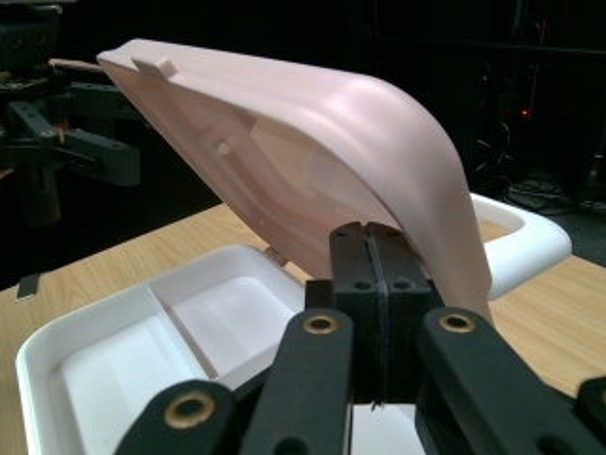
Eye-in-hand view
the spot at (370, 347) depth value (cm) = 8.0
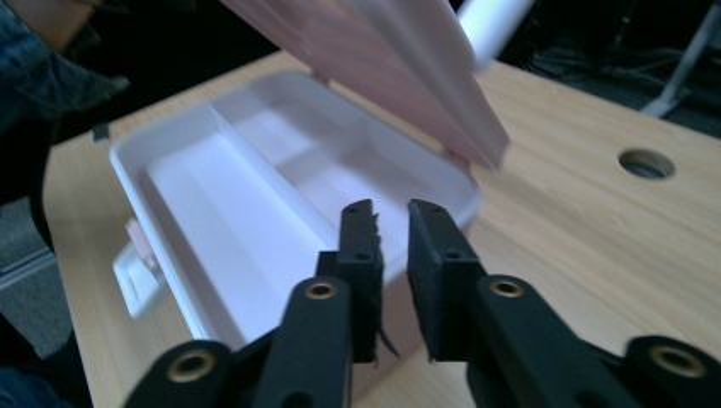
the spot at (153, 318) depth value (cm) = 31.0
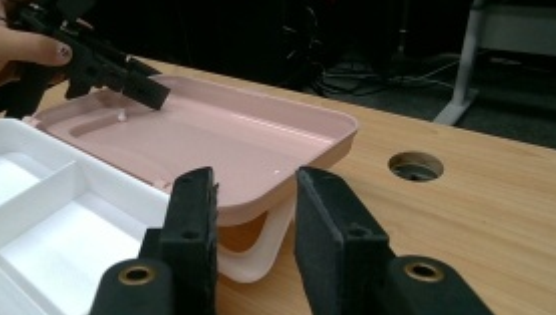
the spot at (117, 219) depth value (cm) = 24.1
